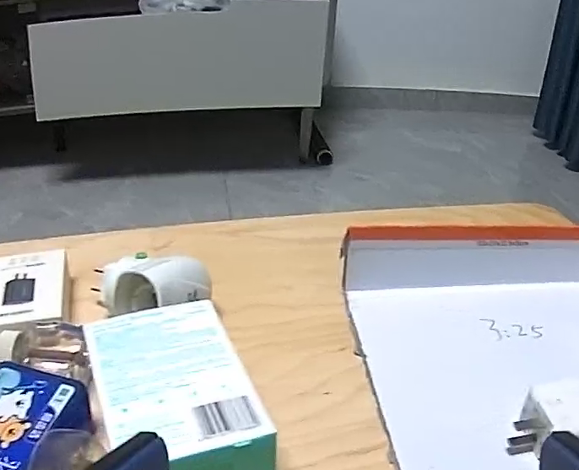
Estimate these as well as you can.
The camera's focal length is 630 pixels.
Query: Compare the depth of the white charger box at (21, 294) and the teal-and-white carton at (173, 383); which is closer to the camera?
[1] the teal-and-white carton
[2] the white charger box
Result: [1] the teal-and-white carton
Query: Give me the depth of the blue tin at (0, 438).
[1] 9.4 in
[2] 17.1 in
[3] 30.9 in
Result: [1] 9.4 in
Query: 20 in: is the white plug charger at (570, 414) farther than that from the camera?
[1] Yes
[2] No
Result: [2] No
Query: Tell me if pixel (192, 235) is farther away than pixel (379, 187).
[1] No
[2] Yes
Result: [1] No
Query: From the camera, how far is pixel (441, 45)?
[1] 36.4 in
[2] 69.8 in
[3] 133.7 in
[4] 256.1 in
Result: [2] 69.8 in
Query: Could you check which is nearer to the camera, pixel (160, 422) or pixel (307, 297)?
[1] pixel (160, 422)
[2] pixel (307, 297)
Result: [1] pixel (160, 422)
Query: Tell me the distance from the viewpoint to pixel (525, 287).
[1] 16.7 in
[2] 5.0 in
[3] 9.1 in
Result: [1] 16.7 in
